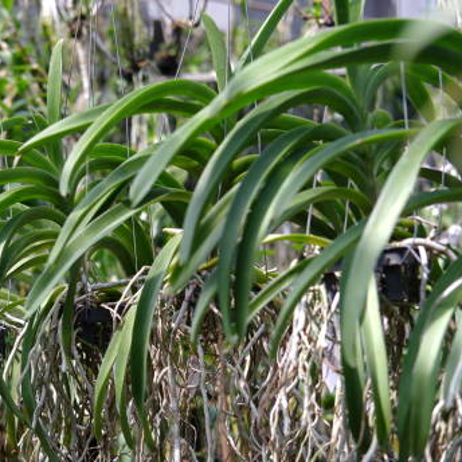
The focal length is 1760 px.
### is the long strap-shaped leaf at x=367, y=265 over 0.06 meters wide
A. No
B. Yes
A

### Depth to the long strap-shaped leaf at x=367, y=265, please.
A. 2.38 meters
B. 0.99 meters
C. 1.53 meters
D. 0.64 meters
C

